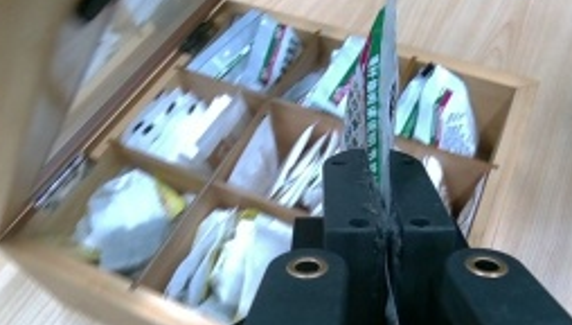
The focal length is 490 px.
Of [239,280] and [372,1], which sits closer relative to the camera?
[239,280]

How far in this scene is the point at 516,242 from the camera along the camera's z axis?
1.015 ft

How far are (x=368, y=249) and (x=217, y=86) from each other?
254 mm

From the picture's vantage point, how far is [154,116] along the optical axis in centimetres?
32.0

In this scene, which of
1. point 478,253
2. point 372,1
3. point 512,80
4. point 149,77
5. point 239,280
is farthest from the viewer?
point 372,1

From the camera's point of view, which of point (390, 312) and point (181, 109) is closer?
point (390, 312)

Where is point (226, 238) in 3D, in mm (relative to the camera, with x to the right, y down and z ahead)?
(-30, 39, 255)

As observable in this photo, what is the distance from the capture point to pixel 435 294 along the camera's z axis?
8.1 centimetres

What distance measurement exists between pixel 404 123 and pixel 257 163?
0.300 ft

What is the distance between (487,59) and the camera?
0.42 metres

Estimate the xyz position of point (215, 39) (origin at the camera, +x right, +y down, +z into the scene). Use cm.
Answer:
(-4.8, -8.4, 35.2)

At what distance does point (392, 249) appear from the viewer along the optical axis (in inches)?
3.43

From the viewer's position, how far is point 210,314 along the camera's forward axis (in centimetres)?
22.6

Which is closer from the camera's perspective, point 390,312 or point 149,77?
point 390,312

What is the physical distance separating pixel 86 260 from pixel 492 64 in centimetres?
35.3

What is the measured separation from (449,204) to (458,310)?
227mm

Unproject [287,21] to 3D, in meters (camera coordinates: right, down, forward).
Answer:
(0.002, -0.099, 0.356)

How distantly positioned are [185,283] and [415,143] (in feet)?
0.47

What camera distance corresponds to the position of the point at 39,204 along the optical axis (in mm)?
269

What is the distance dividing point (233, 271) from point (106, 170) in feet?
0.33

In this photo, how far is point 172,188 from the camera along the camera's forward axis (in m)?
0.29

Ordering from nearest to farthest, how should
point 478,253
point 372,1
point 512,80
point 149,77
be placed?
1. point 478,253
2. point 512,80
3. point 149,77
4. point 372,1

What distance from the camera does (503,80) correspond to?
0.30 meters
